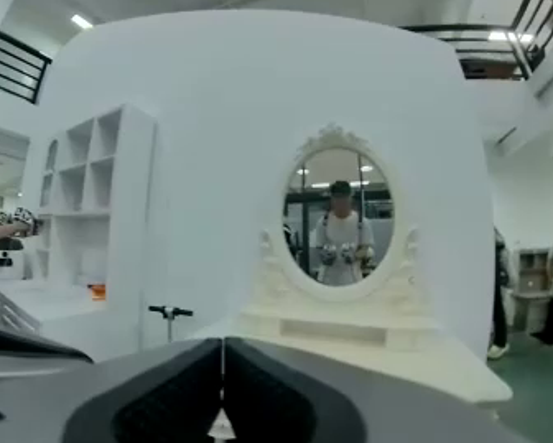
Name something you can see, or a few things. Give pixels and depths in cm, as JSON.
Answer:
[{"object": "shelves", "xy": [84, 191], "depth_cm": 112.6}]

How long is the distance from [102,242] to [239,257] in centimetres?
97.0

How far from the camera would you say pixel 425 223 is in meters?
0.894

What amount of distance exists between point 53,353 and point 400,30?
153.4cm

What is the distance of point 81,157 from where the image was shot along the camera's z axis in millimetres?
1352

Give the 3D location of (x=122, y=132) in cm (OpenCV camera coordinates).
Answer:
(-79.2, -47.3, 109.1)

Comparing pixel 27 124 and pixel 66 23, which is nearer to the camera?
pixel 27 124

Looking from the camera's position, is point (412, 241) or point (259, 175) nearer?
point (412, 241)

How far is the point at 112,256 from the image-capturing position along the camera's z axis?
1045 millimetres

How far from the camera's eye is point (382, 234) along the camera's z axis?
3.122ft

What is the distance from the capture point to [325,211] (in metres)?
1.025

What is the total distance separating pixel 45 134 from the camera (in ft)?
5.867

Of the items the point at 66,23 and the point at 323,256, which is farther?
the point at 66,23

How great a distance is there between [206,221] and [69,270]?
1.127 metres

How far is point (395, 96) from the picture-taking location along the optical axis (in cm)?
96.6

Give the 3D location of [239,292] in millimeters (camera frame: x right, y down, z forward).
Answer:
(-155, 310, 1055)

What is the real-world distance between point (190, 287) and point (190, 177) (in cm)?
55.3

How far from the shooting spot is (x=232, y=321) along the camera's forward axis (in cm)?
101.7
